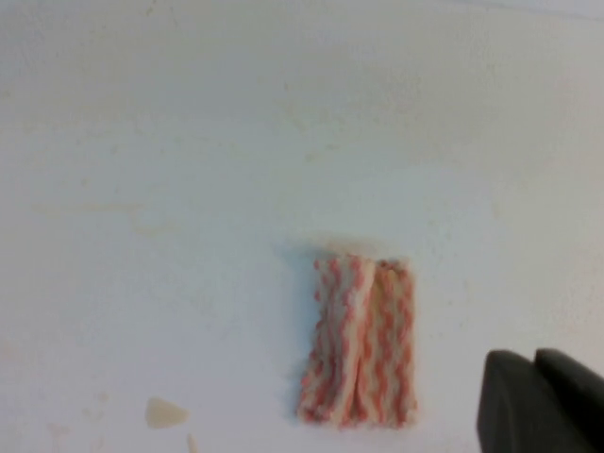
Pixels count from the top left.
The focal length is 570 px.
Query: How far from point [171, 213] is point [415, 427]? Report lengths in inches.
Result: 8.9 in
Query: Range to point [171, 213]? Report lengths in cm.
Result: 42.3 cm
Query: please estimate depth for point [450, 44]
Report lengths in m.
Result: 0.490 m
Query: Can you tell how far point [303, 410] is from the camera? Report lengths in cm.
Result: 37.2 cm
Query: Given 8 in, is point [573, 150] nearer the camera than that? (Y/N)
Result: N
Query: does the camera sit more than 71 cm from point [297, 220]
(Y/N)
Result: N
